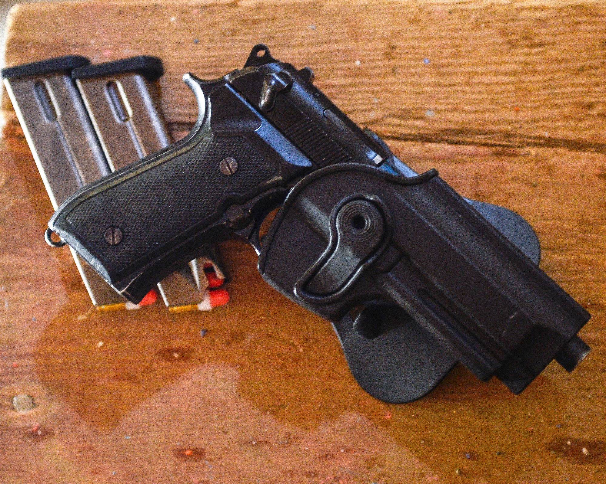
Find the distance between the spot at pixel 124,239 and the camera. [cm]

34.3 cm

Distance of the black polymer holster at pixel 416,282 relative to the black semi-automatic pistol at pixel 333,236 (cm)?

4.1 cm

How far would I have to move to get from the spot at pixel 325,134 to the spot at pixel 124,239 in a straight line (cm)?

10.3 cm

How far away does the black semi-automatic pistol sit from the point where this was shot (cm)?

33.2 cm

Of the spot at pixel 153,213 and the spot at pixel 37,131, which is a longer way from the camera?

the spot at pixel 37,131

